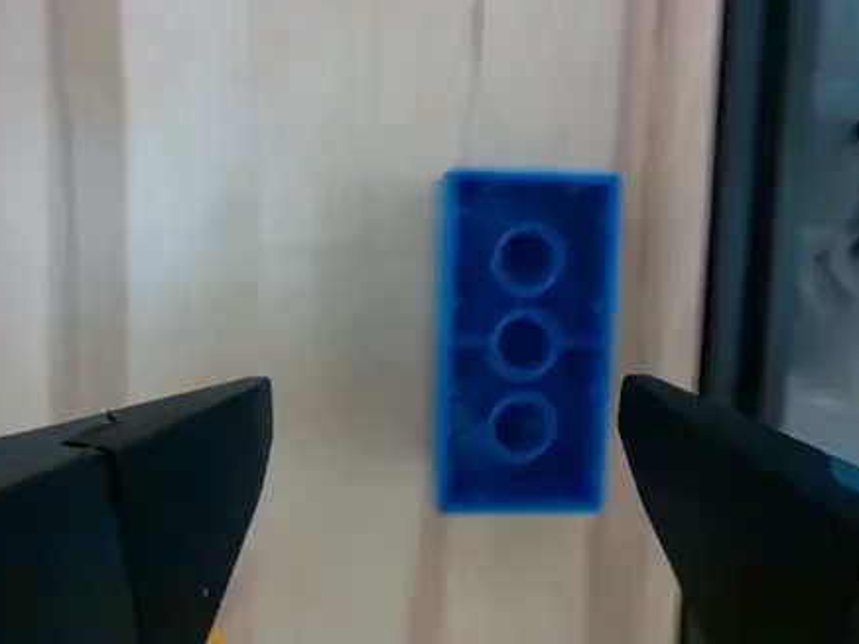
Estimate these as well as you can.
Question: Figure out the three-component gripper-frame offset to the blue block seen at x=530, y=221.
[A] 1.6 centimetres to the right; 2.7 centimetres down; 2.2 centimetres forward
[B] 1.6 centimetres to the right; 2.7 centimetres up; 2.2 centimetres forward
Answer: B

